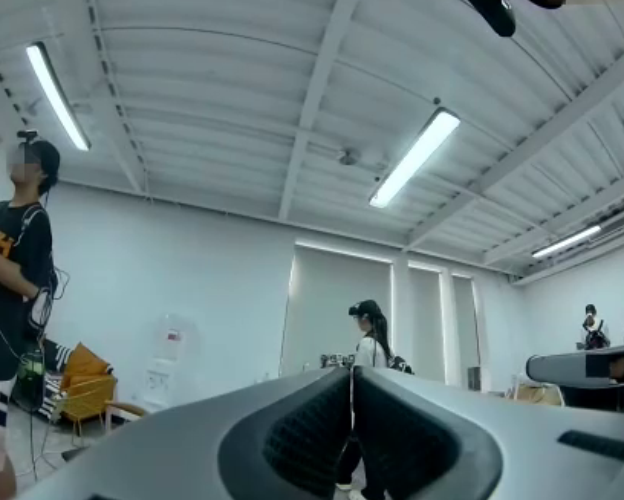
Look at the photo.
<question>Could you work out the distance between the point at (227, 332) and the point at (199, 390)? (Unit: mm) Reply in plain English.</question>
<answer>Measured in 3D, the distance from the point at (227, 332) to the point at (199, 390) is 817 millimeters.</answer>
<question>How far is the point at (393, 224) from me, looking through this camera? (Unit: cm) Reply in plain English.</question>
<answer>The estimated depth of the point at (393, 224) from the camera is 354.2 centimeters.</answer>
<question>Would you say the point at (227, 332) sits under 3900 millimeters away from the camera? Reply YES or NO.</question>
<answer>YES</answer>
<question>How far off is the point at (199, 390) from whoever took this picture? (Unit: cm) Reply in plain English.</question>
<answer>Measured from the camera, the point at (199, 390) is 254.1 centimeters away.</answer>
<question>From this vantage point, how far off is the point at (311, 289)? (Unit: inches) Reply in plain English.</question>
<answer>Seen from the camera, the point at (311, 289) lies at a depth of 134.8 inches.</answer>
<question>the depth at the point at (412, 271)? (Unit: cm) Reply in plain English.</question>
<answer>From where the picture was taken, the point at (412, 271) is about 400.2 centimeters away.</answer>
